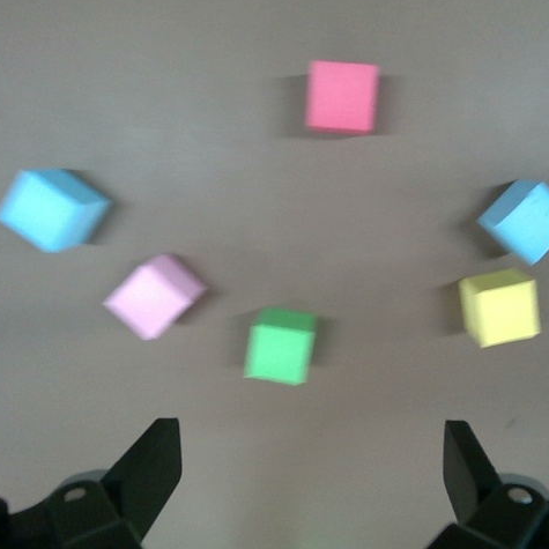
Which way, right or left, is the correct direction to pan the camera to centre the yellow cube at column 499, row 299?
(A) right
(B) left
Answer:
(A)
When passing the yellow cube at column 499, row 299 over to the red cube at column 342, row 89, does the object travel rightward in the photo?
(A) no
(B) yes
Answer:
(A)
